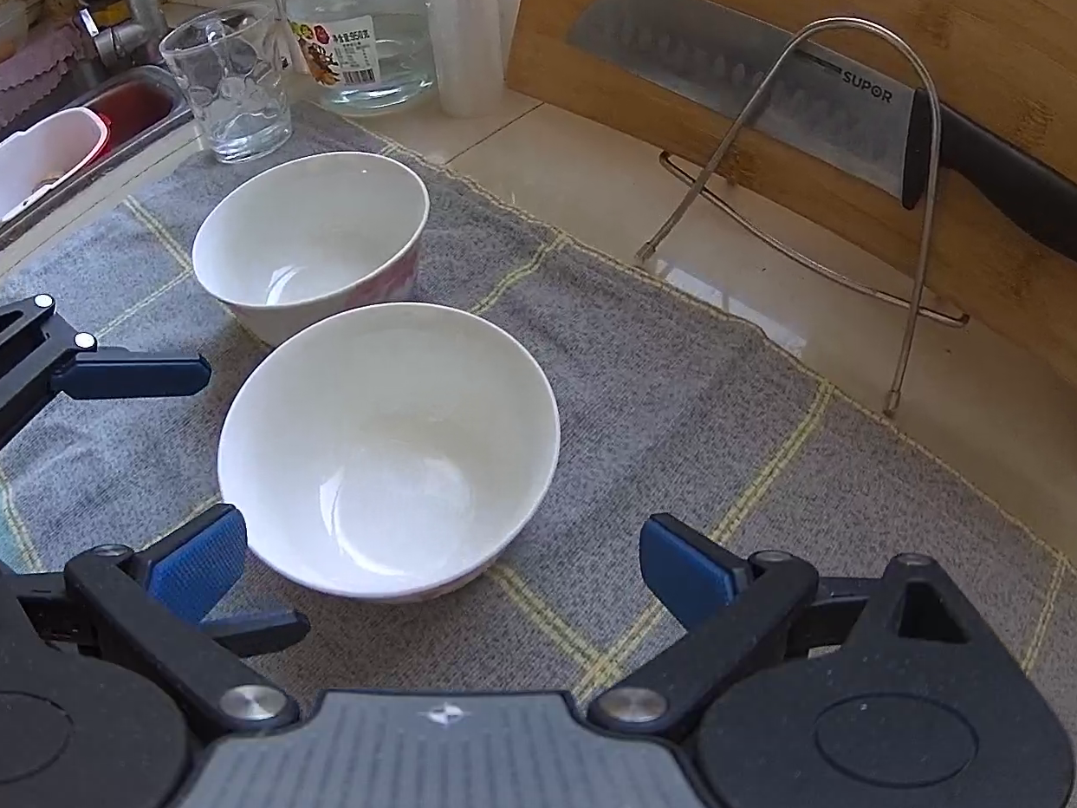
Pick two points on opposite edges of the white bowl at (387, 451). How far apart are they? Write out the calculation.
True span: about 11.1 cm
Edges: (218, 452), (558, 452)
Apparent span = 558 - 218 = 340 px
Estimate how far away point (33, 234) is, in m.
0.420
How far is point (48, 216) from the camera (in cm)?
43.1
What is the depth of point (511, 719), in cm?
5.3
